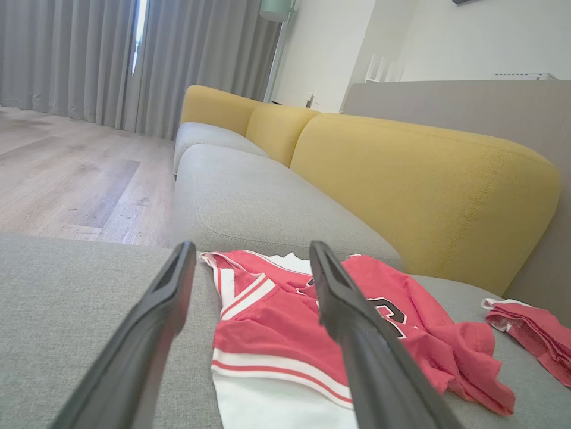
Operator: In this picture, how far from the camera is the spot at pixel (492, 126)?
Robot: 1.04 meters
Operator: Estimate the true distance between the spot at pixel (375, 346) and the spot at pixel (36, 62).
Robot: 3.96 meters
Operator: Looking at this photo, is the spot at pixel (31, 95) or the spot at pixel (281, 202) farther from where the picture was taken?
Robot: the spot at pixel (31, 95)
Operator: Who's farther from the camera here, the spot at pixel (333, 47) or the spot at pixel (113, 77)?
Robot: the spot at pixel (113, 77)
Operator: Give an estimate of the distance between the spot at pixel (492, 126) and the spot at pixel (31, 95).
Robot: 3.86 meters
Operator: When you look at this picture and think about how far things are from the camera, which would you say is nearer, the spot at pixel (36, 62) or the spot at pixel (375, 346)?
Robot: the spot at pixel (375, 346)
